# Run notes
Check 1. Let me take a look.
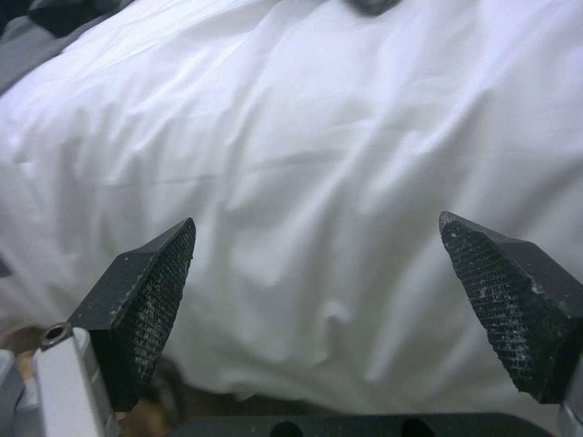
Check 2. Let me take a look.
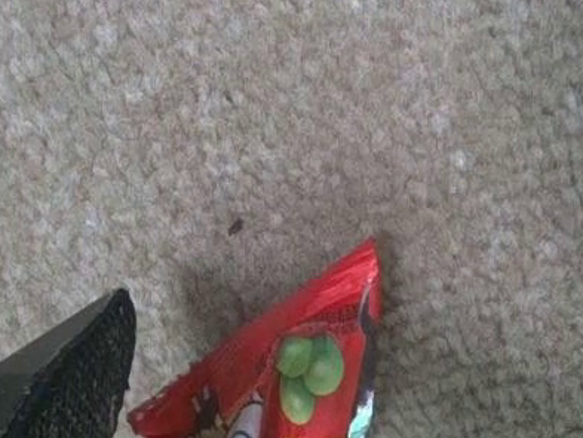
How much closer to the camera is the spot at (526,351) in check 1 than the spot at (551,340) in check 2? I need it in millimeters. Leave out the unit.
44
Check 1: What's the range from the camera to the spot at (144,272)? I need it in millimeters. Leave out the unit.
86
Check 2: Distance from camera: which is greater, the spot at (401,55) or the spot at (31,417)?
spot at (401,55)
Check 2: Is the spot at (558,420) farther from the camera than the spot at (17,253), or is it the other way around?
spot at (17,253)
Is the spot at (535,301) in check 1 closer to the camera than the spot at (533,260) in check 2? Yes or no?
Yes.
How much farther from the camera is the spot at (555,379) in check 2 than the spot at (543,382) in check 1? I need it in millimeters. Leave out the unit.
50
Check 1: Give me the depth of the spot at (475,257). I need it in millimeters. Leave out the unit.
100
